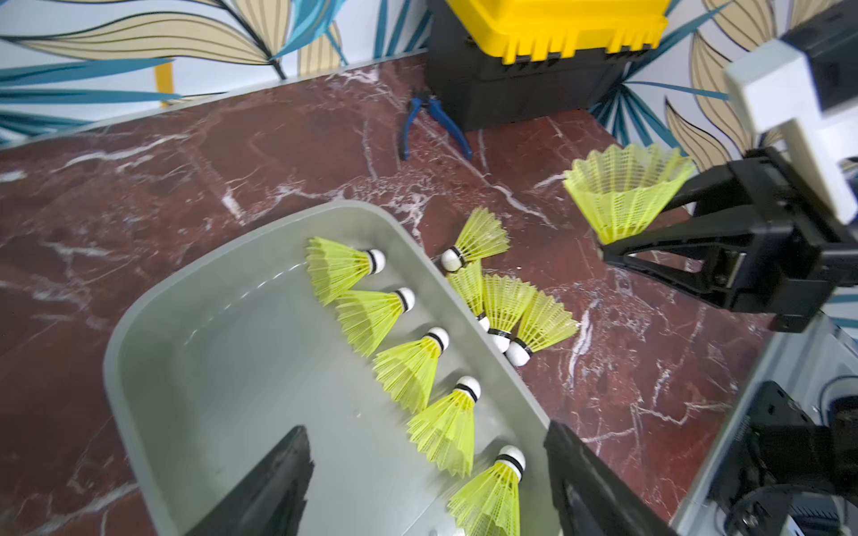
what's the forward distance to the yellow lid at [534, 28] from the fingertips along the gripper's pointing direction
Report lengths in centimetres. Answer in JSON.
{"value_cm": 38.7}
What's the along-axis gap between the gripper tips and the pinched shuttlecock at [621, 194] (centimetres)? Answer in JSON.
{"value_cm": 12.9}
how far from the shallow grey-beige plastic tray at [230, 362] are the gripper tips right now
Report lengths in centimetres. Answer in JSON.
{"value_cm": 26.8}
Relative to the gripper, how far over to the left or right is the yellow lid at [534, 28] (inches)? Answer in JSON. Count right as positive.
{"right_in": 5.1}
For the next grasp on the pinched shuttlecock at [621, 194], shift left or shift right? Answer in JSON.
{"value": "right"}
